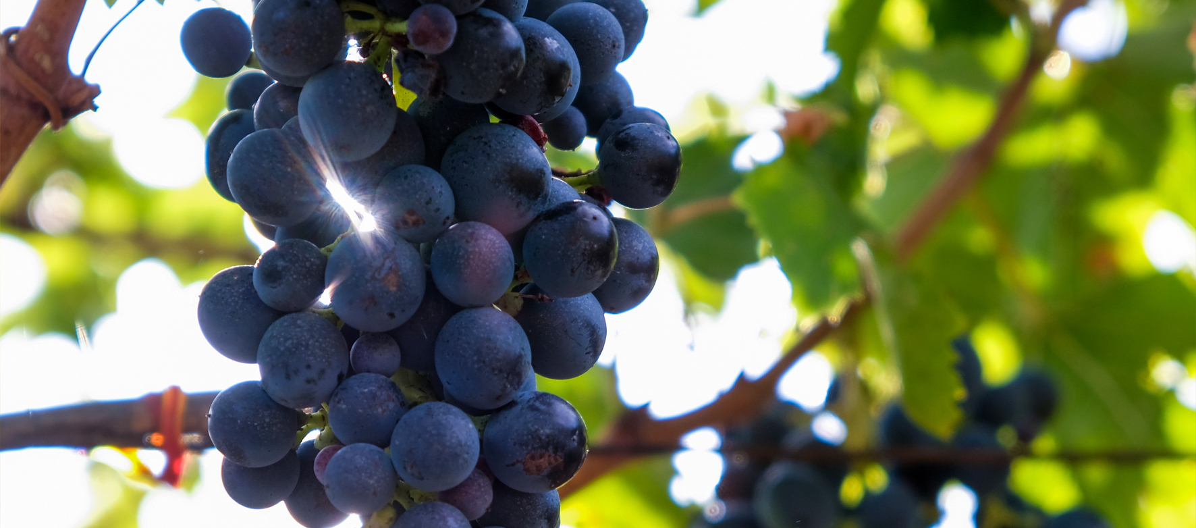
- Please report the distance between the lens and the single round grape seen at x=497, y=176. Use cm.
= 16.9
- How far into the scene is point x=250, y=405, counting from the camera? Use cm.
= 17.0
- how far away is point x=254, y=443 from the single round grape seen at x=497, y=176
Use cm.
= 4.7
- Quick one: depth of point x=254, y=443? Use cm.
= 16.9
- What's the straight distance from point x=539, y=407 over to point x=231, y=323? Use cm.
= 4.3
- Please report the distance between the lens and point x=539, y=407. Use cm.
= 17.1
